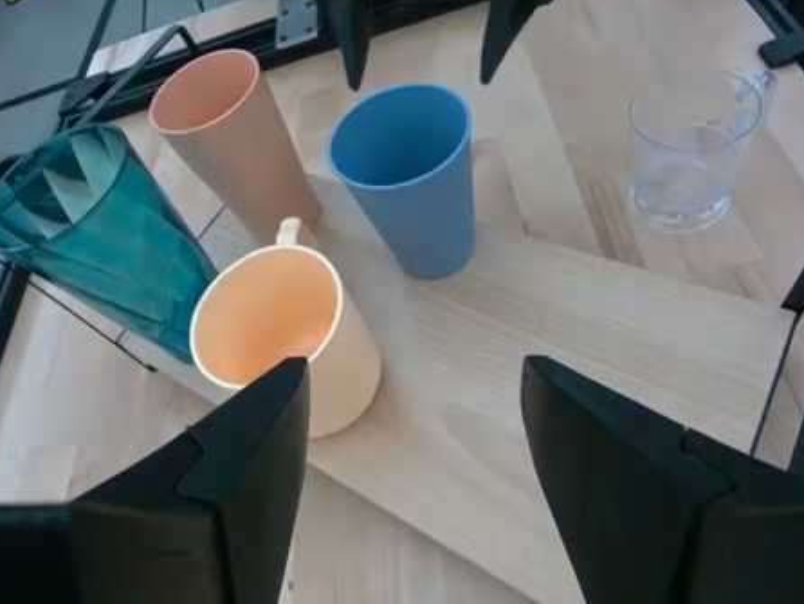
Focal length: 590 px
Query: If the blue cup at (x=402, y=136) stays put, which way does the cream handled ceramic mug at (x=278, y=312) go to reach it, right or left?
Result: right
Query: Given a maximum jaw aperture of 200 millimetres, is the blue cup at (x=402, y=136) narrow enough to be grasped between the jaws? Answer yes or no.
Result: yes
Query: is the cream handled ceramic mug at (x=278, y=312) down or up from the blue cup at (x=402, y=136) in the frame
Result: down
